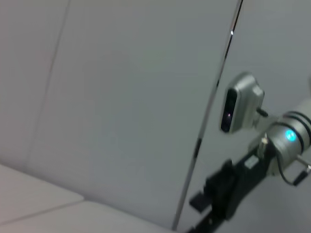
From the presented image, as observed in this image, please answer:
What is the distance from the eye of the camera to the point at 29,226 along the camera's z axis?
0.644 meters

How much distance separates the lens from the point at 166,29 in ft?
2.806

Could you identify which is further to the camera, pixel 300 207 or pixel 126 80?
pixel 126 80

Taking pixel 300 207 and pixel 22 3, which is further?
pixel 22 3

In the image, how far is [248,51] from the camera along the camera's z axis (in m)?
0.810

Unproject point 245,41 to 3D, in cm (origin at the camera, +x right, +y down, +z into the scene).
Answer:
(17.6, -14.7, 81.2)

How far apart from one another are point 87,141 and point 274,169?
0.462 meters

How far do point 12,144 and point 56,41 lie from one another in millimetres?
251

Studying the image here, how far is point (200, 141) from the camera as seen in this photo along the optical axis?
0.828 metres

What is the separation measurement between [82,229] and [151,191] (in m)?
0.198

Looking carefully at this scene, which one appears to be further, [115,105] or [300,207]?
[115,105]

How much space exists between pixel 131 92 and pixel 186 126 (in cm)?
13.8

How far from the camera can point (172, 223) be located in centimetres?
83.3

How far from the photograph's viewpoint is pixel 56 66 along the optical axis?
0.923 m

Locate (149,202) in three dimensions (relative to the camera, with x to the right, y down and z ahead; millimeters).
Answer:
(-12, 177, 853)

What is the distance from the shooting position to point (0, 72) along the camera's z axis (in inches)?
37.77

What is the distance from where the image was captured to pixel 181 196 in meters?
0.832

